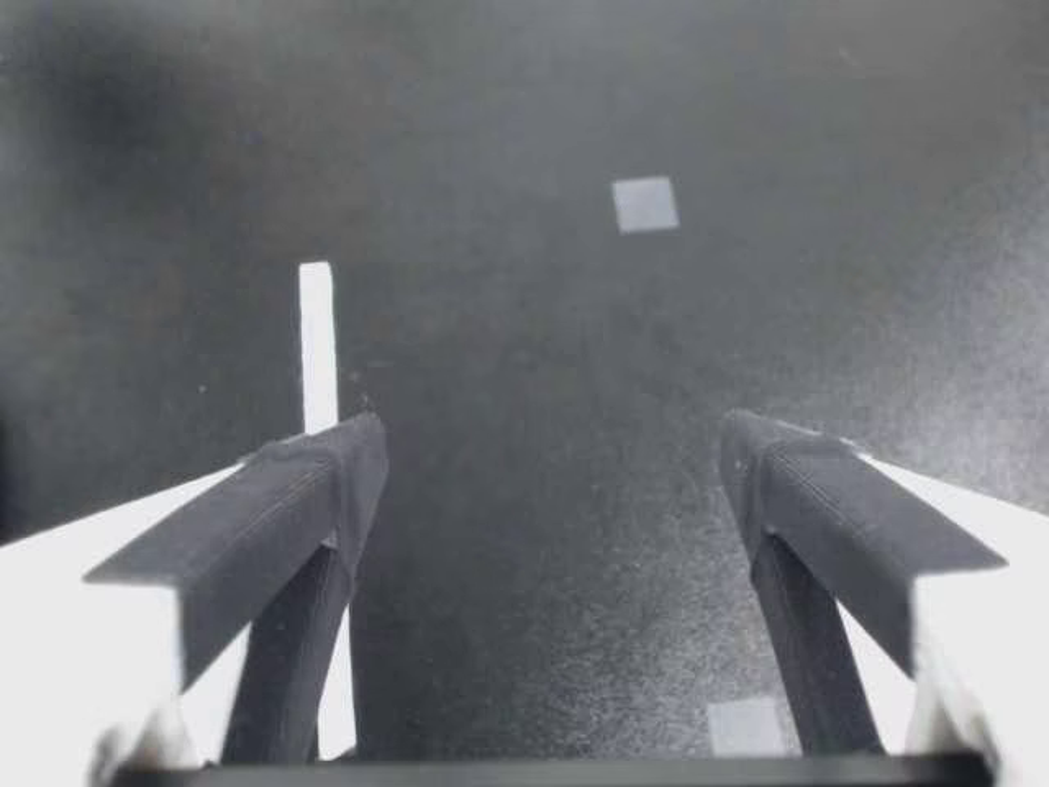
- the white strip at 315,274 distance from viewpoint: 12.6 in
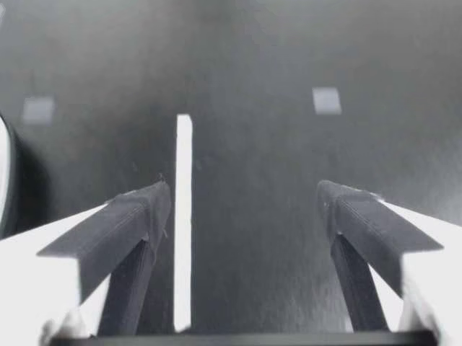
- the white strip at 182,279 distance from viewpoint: 11.2 in
